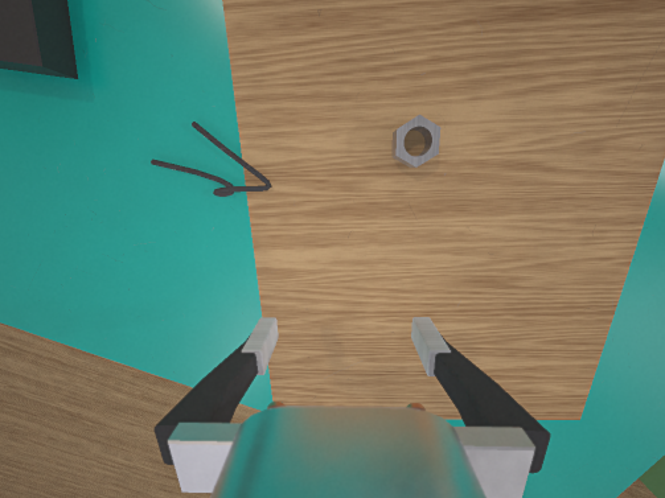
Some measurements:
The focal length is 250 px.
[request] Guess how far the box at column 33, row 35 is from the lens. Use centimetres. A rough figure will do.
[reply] 13 cm
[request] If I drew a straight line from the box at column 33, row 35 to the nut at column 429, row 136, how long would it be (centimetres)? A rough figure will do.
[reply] 23 cm
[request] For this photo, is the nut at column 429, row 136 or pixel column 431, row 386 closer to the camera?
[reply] the nut at column 429, row 136
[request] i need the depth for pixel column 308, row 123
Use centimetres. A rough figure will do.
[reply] 16 cm
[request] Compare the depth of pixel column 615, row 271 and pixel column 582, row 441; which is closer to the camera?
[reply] pixel column 615, row 271
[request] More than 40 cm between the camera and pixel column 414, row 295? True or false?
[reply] false
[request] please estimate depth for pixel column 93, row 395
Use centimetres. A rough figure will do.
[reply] 148 cm
